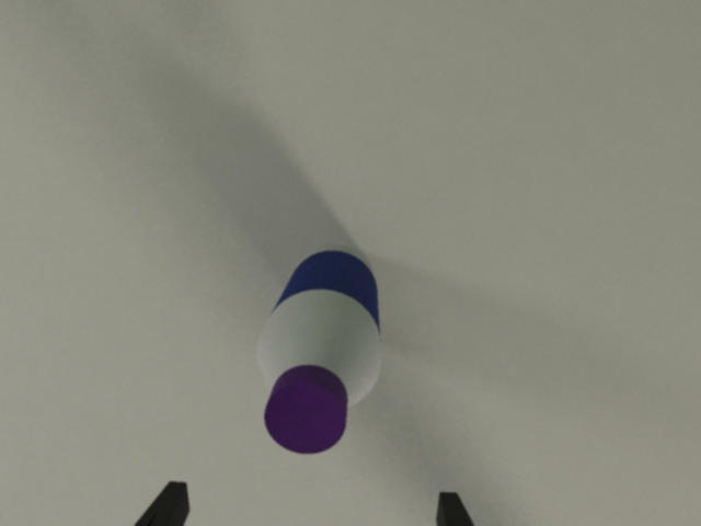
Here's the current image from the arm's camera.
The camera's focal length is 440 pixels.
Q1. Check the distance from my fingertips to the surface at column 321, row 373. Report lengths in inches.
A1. I estimate 1.7in.

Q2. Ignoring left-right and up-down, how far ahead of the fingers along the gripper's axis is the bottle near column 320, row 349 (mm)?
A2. It's 50mm.

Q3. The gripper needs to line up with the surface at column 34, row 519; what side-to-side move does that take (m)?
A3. Just about 0.256m left.

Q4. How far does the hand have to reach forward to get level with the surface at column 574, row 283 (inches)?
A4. 6.6in along the approach axis.

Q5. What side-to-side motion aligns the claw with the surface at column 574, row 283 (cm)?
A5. About 15.7cm right, I think.

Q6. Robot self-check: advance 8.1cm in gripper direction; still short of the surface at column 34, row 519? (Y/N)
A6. Y.

